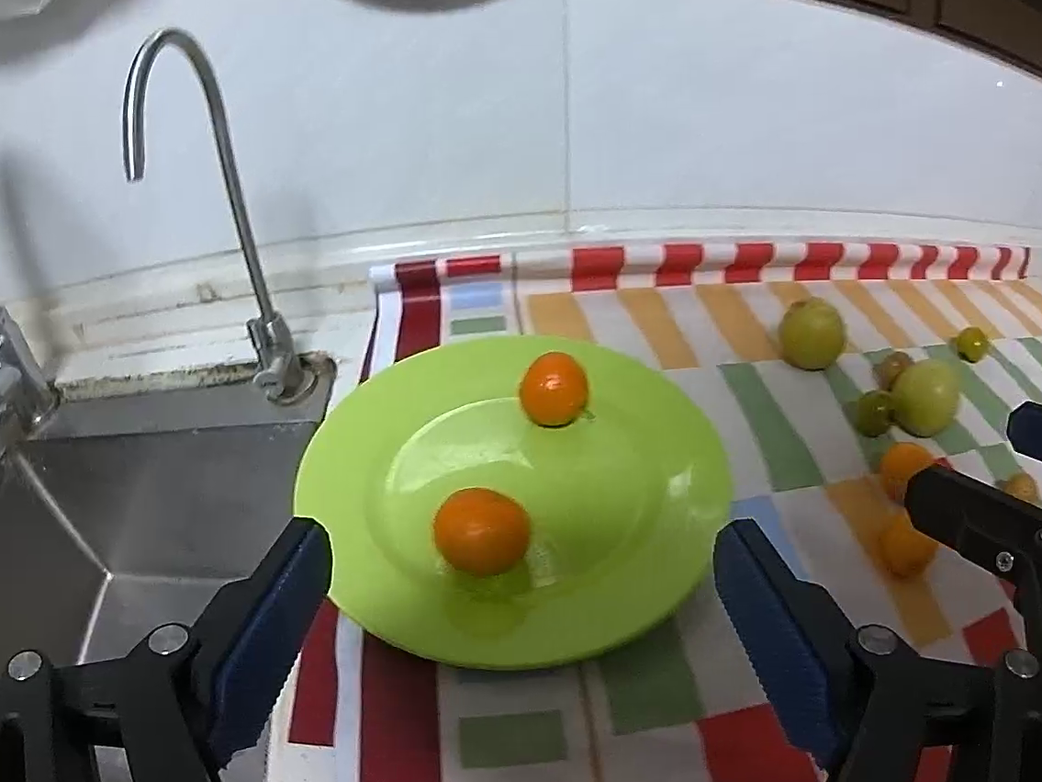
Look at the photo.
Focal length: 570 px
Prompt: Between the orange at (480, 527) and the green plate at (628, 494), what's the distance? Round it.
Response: Close to 9 centimetres.

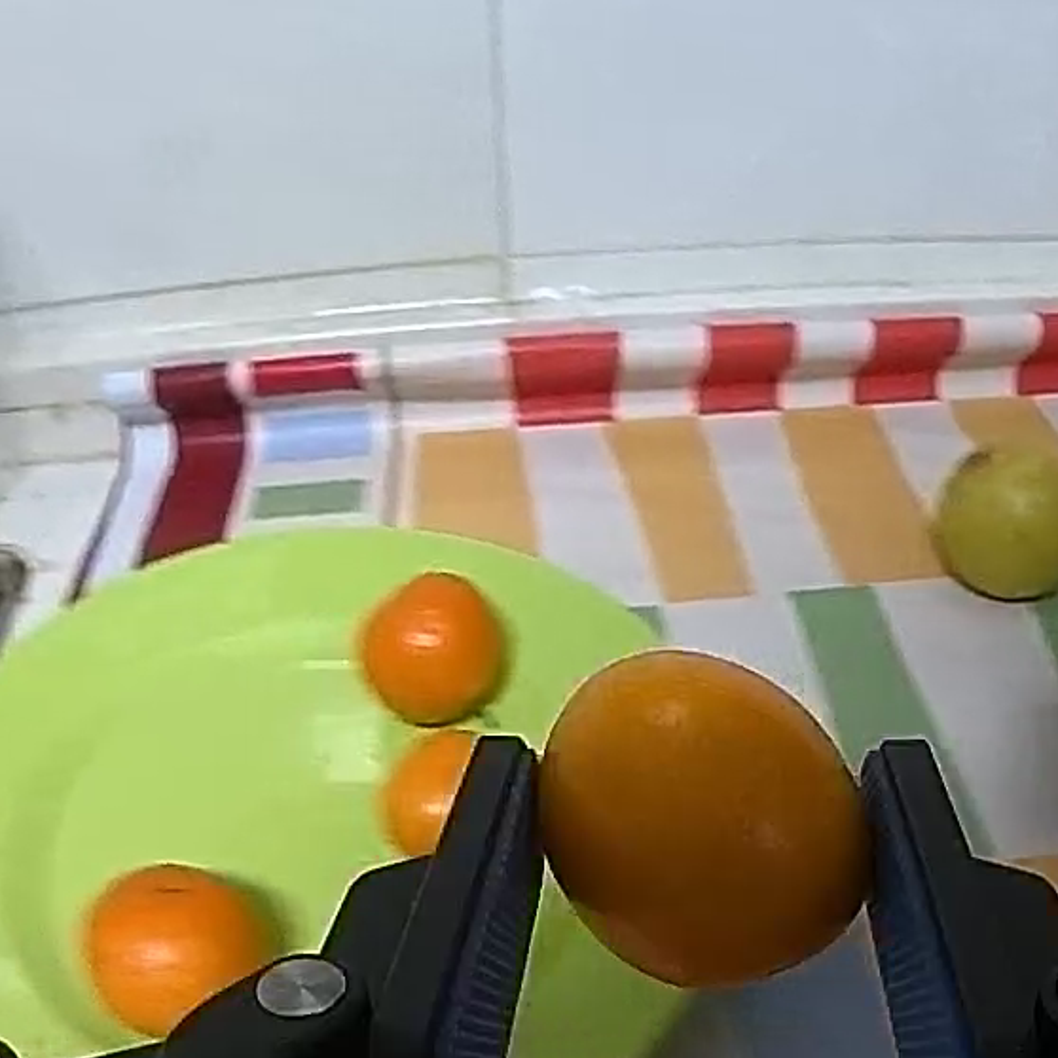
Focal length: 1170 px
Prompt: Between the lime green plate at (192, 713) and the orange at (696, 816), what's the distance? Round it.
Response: Close to 24 centimetres.

